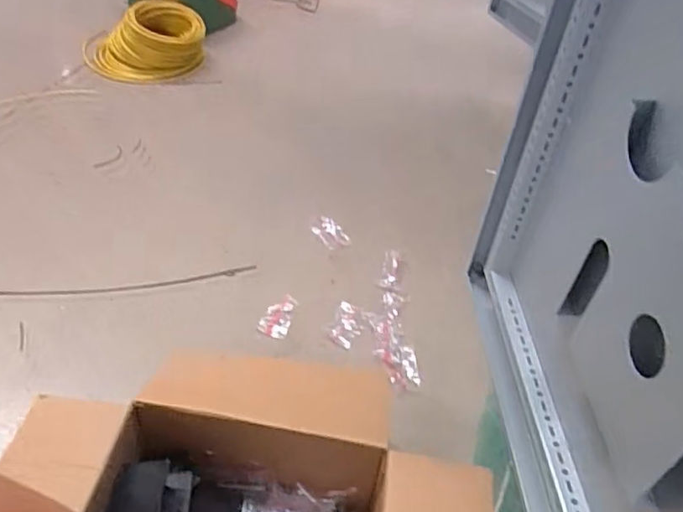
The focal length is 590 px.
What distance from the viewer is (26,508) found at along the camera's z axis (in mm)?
308

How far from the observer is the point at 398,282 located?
1.013 m

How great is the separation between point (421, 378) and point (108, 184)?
0.728 metres

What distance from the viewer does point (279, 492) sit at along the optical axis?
67.2 centimetres

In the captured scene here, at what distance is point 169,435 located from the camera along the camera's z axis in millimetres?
623

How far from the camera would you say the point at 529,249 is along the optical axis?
62.5 cm

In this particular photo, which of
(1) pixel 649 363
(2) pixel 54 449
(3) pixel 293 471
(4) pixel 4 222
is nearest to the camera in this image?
(1) pixel 649 363

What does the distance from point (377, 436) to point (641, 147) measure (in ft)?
1.202

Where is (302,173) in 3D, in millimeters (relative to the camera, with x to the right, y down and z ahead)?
(-83, -176, 1256)

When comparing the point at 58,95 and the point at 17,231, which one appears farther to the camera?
the point at 58,95

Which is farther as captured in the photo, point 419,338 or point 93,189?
point 93,189

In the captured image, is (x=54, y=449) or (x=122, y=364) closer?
(x=54, y=449)

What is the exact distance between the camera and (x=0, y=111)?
1.259 meters

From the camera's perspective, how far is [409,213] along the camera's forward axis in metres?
1.241

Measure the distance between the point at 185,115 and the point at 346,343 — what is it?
2.389ft

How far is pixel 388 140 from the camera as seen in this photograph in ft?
4.263

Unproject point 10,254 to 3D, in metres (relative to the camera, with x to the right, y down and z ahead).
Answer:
(-0.633, -0.003, 1.107)

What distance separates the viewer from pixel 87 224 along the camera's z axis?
113.4 centimetres

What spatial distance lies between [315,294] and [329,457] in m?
0.393

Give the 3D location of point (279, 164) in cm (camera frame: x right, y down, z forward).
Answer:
(-13.2, -19.5, 125.9)

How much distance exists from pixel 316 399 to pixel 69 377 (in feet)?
1.355

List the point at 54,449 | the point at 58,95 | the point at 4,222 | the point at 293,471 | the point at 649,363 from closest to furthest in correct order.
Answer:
the point at 649,363, the point at 54,449, the point at 293,471, the point at 4,222, the point at 58,95

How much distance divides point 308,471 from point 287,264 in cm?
44.8
